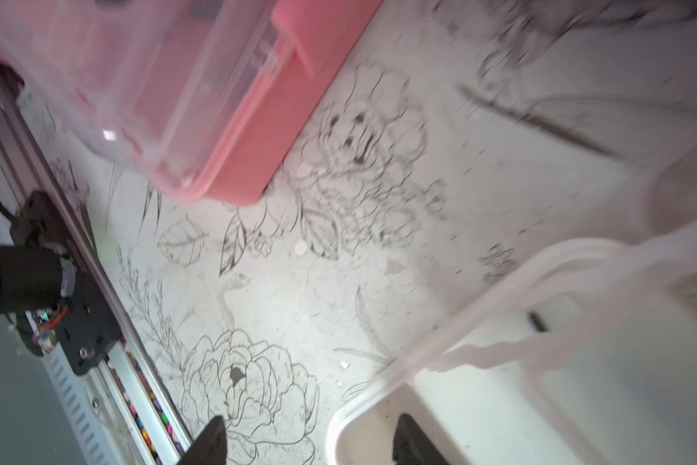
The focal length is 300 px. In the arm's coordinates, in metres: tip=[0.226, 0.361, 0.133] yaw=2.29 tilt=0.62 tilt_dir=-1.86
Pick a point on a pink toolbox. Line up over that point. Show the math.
Pink toolbox: pixel (220, 123)
Where the gripper would land: (376, 349)
Offset right in the image ≈ -0.069 m
Offset up in the image ≈ 0.124 m
Image right, in the arm's axes = (cos(yaw), sin(yaw)) = (cos(2.29), sin(2.29)) = (-0.659, 0.752)
Image up, in the arm's axes = (-sin(yaw), cos(yaw)) = (-0.752, -0.659)
Move = offset right × image right + offset up × image up = -0.069 × (-0.659, 0.752) + 0.124 × (-0.752, -0.659) = (-0.048, -0.134) m
New position = tip + move = (0.226, 0.361) + (-0.048, -0.134) = (0.178, 0.227) m
Length of the move = √((-0.048)² + (-0.134)²) = 0.142 m
Lined up before moving (within 0.02 m)? 0.142 ≥ 0.02, so no
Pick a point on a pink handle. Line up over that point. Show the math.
Pink handle: pixel (313, 23)
Where the gripper would land: (376, 349)
Offset right in the image ≈ -0.023 m
Offset up in the image ≈ 0.181 m
Image right, in the arm's axes = (cos(yaw), sin(yaw)) = (cos(2.29), sin(2.29)) = (-0.659, 0.752)
Image up, in the arm's axes = (-sin(yaw), cos(yaw)) = (-0.752, -0.659)
Move = offset right × image right + offset up × image up = -0.023 × (-0.659, 0.752) + 0.181 × (-0.752, -0.659) = (-0.121, -0.137) m
New position = tip + move = (0.226, 0.361) + (-0.121, -0.137) = (0.105, 0.224) m
Length of the move = √((-0.121)² + (-0.137)²) = 0.183 m
Lined up before moving (within 0.02 m)? 0.183 ≥ 0.02, so no
